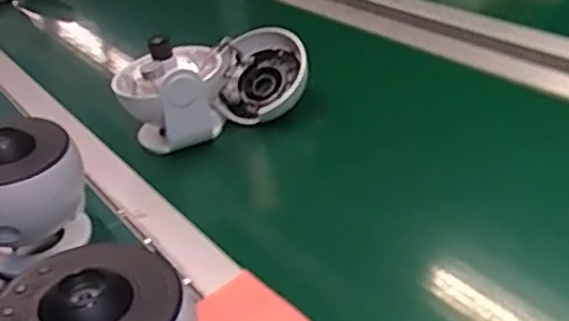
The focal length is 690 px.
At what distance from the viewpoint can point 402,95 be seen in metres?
0.76

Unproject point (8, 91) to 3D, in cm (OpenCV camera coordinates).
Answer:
(-41.4, -10.4, 102.9)

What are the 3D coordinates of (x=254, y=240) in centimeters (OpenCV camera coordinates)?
(-3.6, 9.7, 83.5)

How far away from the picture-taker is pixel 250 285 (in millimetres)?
522

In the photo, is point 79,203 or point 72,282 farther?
point 79,203

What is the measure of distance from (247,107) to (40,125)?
0.24 m

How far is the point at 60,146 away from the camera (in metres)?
0.58

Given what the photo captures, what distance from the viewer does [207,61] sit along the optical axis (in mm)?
739

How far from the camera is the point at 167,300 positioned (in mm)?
373

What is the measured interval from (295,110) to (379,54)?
4.45 inches

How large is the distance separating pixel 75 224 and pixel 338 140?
0.32 meters

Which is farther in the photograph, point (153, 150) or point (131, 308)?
point (153, 150)

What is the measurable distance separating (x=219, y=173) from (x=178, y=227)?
176 mm

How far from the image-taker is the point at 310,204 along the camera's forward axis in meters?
0.81

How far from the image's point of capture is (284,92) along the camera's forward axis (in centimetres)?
76.5

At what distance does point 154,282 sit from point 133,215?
0.850 feet

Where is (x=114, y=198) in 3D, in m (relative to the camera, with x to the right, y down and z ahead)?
(-0.163, 0.037, 0.659)

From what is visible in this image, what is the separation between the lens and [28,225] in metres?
0.57

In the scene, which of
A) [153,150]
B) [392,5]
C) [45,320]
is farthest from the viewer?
[392,5]

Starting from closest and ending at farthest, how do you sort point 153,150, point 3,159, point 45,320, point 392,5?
point 45,320 < point 3,159 < point 153,150 < point 392,5

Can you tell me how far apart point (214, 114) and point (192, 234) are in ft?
0.64

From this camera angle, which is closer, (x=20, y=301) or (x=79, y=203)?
(x=20, y=301)

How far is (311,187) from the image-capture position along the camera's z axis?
807 millimetres
